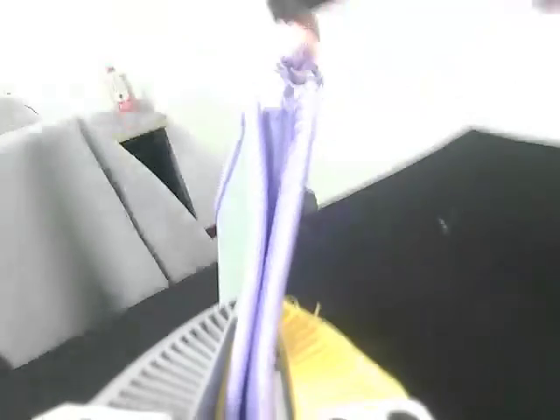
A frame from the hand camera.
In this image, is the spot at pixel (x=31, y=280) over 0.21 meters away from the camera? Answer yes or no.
yes
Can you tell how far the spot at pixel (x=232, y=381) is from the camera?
9.7 centimeters
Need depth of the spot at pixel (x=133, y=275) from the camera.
58.8 centimeters
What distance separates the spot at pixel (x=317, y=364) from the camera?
9.4 centimeters
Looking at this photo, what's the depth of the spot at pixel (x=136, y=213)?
57.2 centimeters
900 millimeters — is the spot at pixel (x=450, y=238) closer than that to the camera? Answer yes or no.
yes
